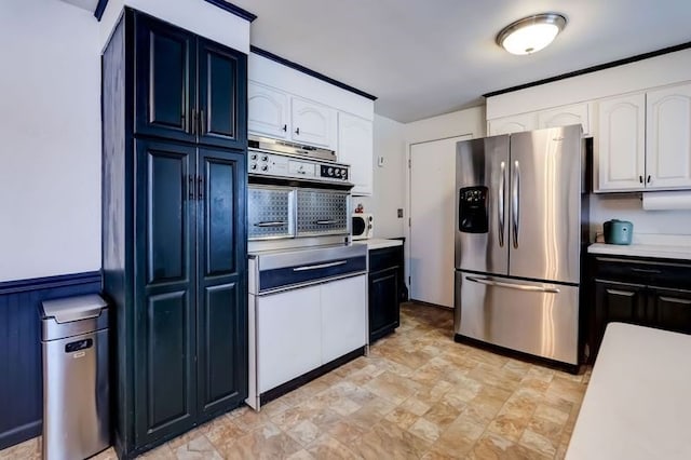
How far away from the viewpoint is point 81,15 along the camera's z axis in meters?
1.96

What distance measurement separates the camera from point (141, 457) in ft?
5.49

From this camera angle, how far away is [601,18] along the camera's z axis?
212 cm

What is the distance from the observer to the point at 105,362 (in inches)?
67.7

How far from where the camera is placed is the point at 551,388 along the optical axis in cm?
234

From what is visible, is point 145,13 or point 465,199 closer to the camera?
point 145,13

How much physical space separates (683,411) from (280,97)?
277 cm

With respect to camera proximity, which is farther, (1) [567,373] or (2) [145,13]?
(1) [567,373]

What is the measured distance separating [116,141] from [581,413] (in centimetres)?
224

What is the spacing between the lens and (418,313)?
4.06 meters

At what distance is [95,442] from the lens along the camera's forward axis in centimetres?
171

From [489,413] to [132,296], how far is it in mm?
2151

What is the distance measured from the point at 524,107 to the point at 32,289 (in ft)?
13.3

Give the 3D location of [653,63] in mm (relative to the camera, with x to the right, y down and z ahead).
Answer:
(2438, -1319, 2605)

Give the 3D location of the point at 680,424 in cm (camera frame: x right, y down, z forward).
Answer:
(83, 48, 82)

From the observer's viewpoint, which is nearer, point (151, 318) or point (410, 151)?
point (151, 318)

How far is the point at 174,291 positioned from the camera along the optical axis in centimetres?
175

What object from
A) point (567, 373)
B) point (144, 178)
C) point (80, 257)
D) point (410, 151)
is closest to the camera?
point (144, 178)

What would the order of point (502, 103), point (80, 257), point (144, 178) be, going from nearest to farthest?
1. point (144, 178)
2. point (80, 257)
3. point (502, 103)

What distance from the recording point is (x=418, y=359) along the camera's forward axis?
2.81 m

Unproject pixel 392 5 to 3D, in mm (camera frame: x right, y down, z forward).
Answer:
(286, -1363, 2004)

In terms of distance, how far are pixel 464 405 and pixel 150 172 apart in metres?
2.31

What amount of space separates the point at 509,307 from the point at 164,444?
2629 mm
